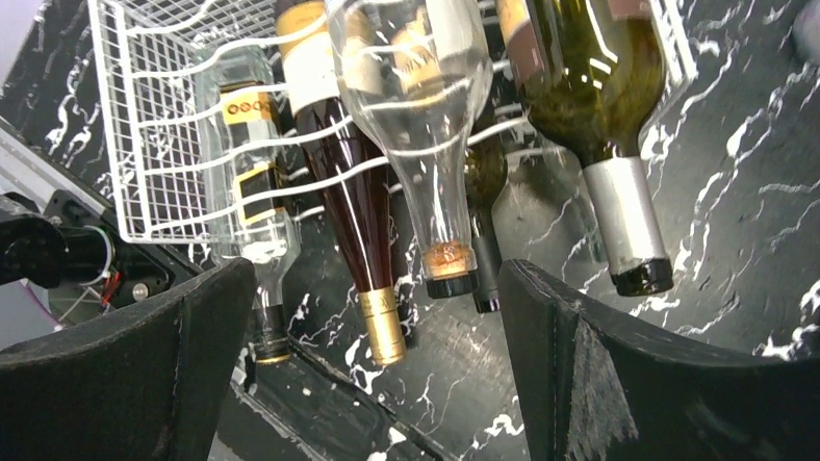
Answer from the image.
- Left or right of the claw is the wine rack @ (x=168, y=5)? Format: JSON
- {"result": "left"}
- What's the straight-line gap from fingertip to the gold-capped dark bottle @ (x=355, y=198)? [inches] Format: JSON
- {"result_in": 8.8}
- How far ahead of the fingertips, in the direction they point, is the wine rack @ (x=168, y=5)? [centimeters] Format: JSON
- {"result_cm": 30.9}
